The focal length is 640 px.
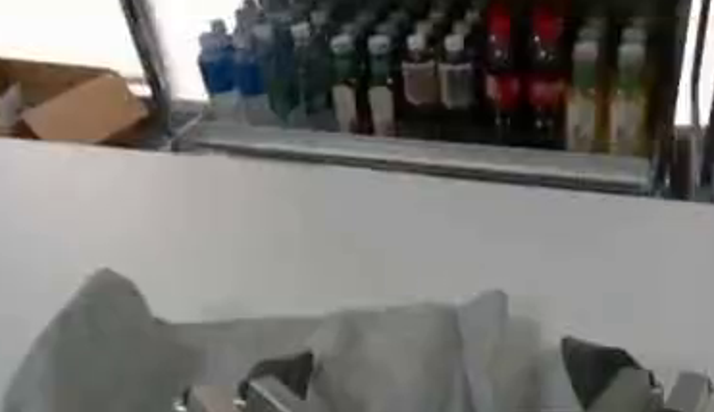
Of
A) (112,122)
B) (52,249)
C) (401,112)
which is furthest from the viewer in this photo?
(112,122)

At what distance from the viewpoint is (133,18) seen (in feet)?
3.942

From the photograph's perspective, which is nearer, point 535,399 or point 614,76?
point 535,399

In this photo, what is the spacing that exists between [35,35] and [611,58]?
2.126 m

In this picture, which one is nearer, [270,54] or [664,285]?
[664,285]

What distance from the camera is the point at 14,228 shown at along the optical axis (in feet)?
1.126

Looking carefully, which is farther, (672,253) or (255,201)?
(255,201)

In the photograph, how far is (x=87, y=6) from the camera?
222.2 centimetres

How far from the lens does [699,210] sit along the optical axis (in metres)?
0.268

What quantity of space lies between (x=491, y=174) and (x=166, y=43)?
4.669ft

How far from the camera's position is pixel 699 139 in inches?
35.04

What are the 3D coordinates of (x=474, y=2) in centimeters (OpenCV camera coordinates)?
(22.3, -38.2, 119.7)

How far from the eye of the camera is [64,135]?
1.983 m

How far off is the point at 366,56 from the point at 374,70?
0.042m

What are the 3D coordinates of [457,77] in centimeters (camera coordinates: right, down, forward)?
(17.1, -21.5, 107.2)

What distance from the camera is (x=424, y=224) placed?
292 millimetres

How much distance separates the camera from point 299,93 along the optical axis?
1.243 metres

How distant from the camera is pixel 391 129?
1.179 meters

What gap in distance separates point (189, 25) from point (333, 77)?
1.024m

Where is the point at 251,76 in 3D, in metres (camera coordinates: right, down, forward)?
(-0.199, -0.247, 1.258)

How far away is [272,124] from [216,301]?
1.060 meters

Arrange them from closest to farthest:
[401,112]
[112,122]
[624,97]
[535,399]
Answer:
[535,399] < [624,97] < [401,112] < [112,122]

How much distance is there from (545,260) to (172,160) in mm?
226
